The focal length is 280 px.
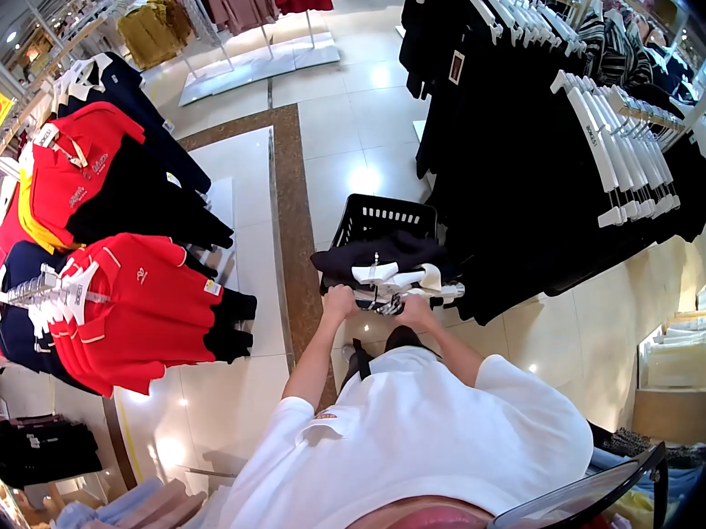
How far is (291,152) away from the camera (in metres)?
1.717

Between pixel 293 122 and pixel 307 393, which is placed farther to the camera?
pixel 293 122

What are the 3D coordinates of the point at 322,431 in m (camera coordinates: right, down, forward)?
(-0.036, 0.221, 0.320)

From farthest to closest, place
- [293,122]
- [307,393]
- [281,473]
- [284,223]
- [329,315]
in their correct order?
[293,122] > [284,223] > [329,315] > [307,393] > [281,473]

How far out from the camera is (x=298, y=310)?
1503 millimetres

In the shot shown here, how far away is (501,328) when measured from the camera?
1.402m

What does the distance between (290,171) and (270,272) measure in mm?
673

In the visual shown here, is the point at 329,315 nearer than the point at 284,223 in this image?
Yes

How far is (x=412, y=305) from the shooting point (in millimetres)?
654

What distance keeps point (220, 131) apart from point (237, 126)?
151 millimetres

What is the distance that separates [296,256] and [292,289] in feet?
0.641

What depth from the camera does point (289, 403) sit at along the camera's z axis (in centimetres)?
38.7

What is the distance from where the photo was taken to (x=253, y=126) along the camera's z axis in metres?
1.763

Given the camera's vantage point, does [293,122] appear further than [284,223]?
Yes

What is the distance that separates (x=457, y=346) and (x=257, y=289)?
1252 mm

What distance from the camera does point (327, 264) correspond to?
0.843m

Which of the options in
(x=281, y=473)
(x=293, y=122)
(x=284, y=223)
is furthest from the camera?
(x=293, y=122)

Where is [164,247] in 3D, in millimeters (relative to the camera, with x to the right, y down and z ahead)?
(-556, -44, 694)

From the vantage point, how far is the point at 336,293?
0.661 m

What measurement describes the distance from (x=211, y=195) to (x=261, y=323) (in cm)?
92.5

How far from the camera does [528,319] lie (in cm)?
146.0

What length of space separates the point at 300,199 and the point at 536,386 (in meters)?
1.578

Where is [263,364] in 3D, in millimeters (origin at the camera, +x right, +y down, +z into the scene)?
(-485, 555, 1412)
